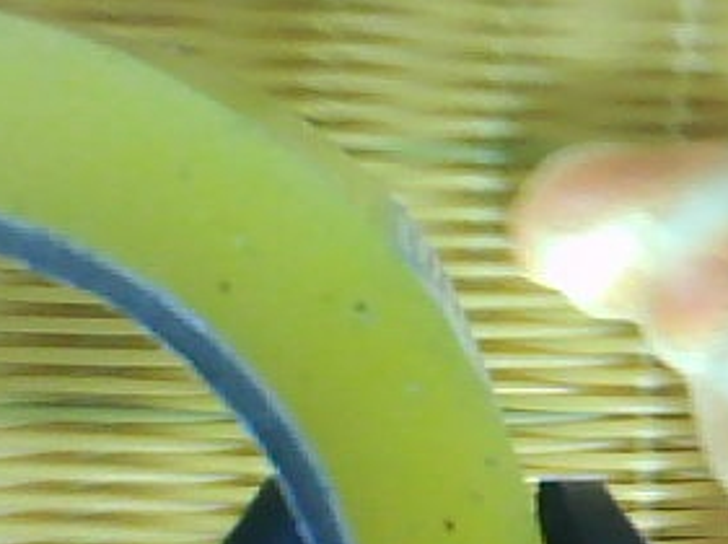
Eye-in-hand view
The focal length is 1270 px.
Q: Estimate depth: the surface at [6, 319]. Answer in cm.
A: 23.2
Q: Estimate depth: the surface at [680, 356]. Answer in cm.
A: 20.3
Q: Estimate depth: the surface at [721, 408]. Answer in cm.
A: 19.8
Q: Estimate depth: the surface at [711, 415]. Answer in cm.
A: 20.0
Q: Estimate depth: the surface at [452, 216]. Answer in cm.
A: 23.1
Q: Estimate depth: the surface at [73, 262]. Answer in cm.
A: 8.5
